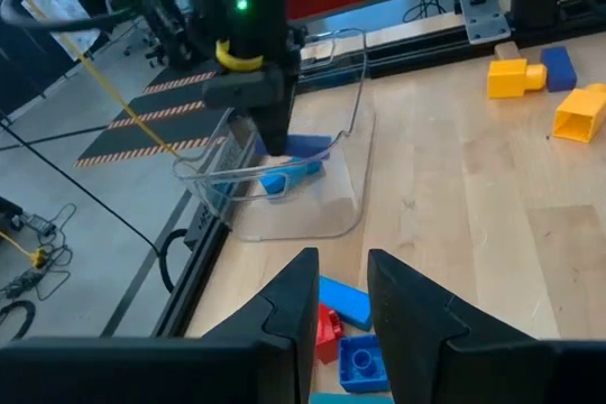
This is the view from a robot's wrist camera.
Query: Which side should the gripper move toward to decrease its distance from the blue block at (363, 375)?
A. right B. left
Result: A
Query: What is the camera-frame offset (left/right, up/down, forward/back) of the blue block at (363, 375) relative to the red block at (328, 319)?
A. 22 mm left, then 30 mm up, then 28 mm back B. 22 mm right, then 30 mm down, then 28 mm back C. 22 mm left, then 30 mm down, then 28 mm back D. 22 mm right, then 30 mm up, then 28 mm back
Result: B
